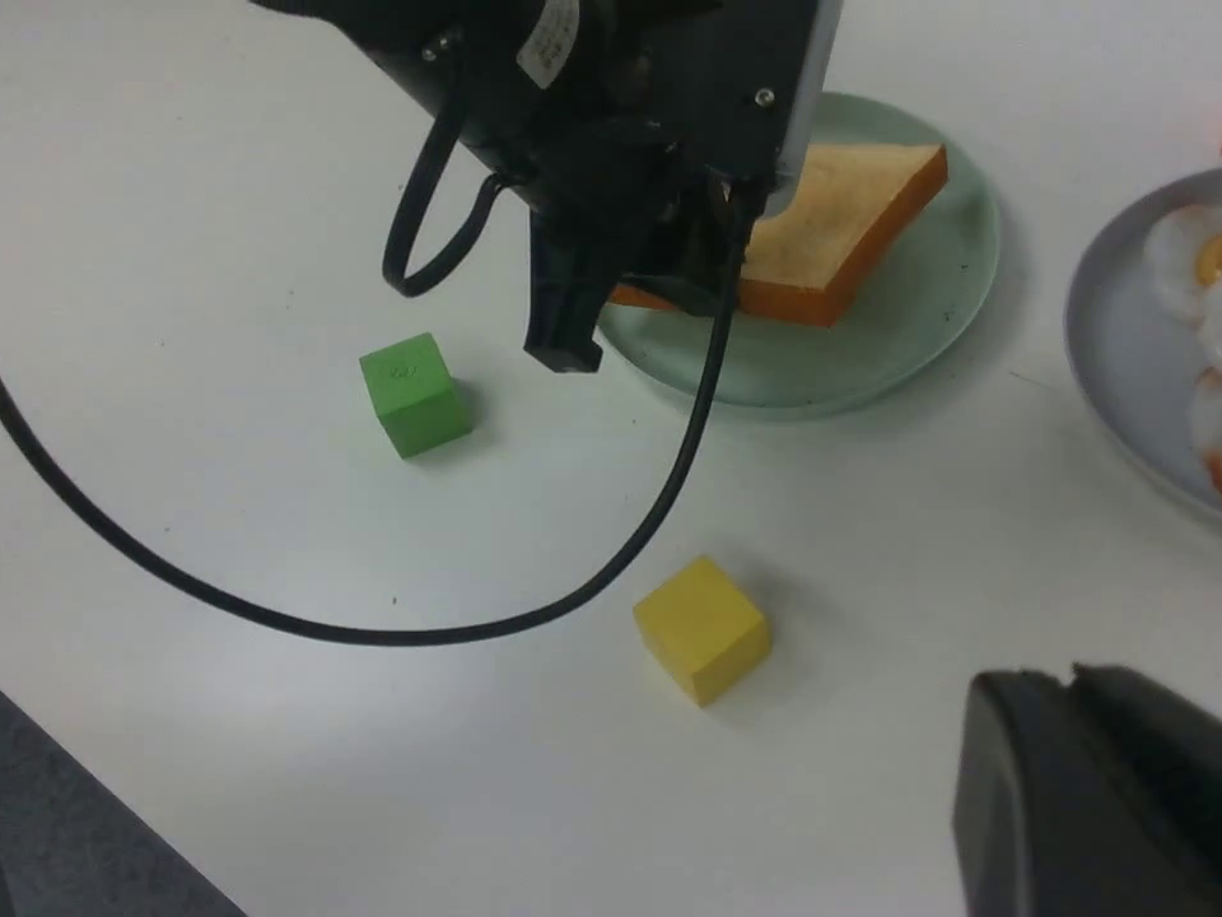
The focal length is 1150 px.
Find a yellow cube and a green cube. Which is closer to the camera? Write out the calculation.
Yellow cube: pixel (704, 628), depth ≈ 41.5 cm
Green cube: pixel (421, 409), depth ≈ 49.4 cm
Compare the depths: 41.5 < 49.4
Closer to the camera: yellow cube
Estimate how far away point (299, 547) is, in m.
0.504
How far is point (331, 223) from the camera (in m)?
0.606
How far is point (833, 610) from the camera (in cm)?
44.5
